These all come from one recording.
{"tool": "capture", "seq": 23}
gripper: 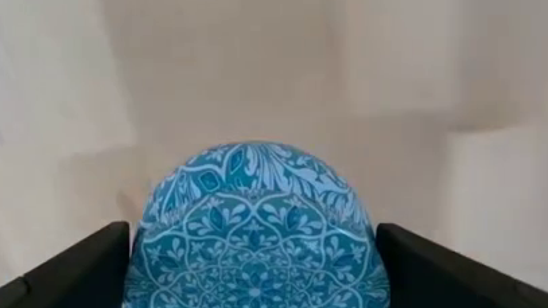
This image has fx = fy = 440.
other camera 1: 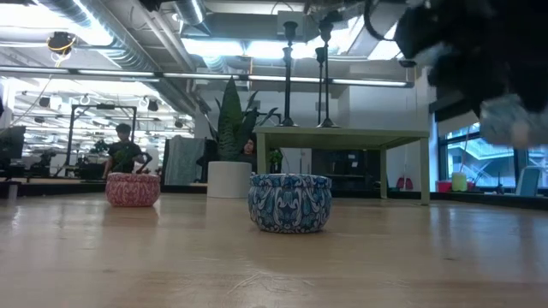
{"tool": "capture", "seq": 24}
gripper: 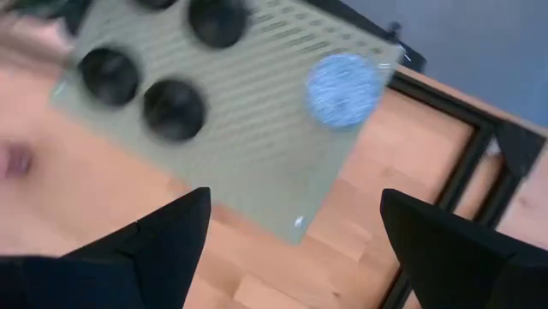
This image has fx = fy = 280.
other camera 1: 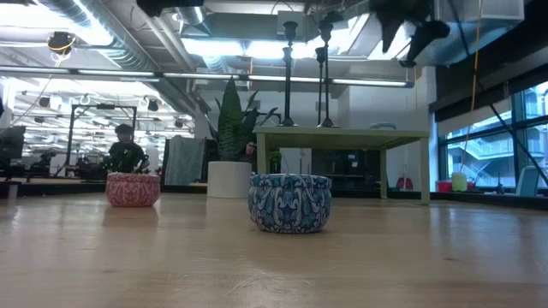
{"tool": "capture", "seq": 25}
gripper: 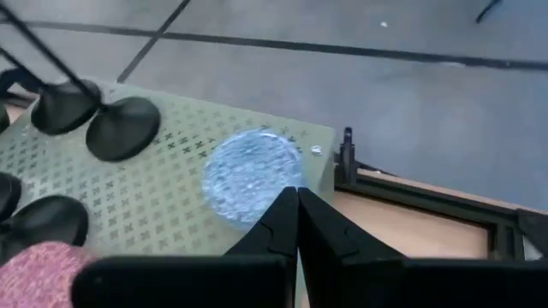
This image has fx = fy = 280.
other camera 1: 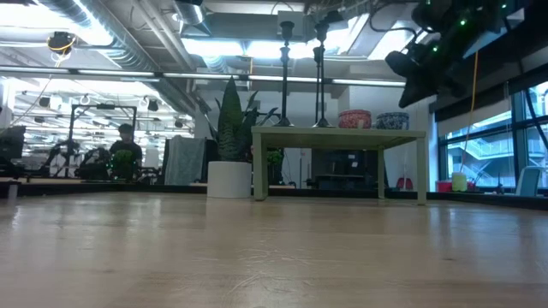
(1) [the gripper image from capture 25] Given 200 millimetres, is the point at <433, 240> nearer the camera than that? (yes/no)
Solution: No.
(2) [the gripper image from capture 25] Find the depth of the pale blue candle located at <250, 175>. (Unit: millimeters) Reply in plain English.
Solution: Roughly 157 millimetres from the viewpoint.
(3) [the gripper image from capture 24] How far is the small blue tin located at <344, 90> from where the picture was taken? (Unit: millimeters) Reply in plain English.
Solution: Close to 229 millimetres.
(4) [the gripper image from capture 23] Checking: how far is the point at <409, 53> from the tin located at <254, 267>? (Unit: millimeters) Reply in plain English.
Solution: It's about 131 millimetres.
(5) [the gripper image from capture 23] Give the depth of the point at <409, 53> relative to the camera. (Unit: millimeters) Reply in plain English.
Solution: Maybe 189 millimetres.
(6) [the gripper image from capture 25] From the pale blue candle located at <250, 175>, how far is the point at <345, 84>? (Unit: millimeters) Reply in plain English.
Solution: About 1471 millimetres apart.
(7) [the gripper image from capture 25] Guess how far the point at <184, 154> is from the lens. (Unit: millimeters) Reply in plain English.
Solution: Depth: 222 millimetres.
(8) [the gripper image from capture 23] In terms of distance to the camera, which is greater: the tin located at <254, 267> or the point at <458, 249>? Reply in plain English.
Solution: The point at <458, 249>, I'd say.
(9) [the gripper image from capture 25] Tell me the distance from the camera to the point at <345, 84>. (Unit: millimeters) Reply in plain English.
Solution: Estimated at 1517 millimetres.
